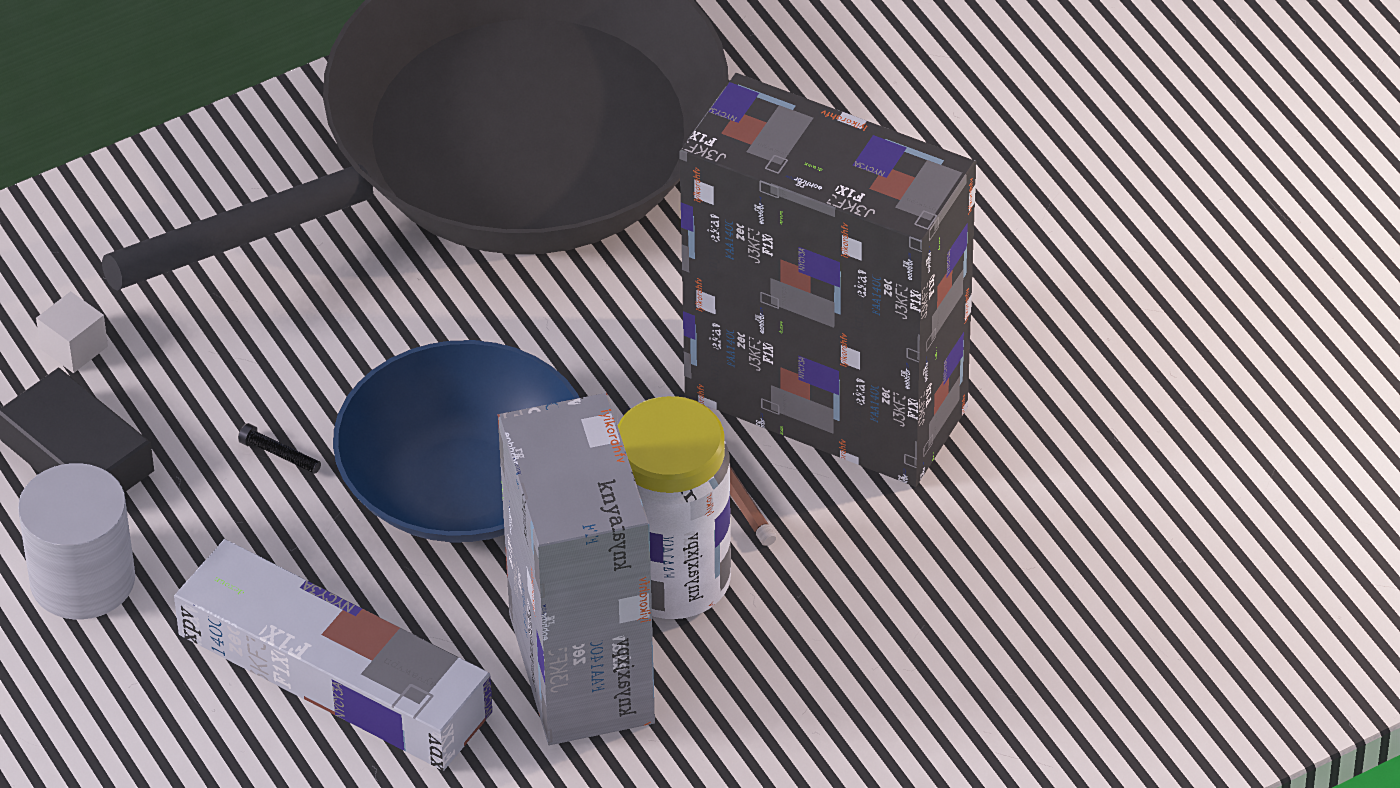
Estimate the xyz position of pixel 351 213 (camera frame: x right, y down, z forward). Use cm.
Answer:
(-20.5, -10.6, 345.2)

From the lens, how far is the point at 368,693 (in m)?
3.17

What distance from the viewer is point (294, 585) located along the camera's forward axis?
3.22 metres

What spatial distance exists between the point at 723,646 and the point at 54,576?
1.217 ft

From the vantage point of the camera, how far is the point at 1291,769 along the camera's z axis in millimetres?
3176

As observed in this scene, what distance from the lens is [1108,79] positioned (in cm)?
351.6

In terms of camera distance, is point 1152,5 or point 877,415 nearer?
point 877,415

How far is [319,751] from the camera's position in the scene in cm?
319.2

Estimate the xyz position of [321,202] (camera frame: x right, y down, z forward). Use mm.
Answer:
(-220, -111, 3396)

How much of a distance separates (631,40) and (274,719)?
21.42 inches

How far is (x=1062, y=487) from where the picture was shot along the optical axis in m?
3.31

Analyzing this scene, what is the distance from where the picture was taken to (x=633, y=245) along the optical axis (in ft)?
11.26

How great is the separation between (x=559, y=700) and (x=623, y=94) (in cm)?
48.7

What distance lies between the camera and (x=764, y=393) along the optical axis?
3.31m

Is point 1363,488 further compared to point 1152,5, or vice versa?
point 1152,5

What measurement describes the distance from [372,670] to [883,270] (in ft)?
1.16

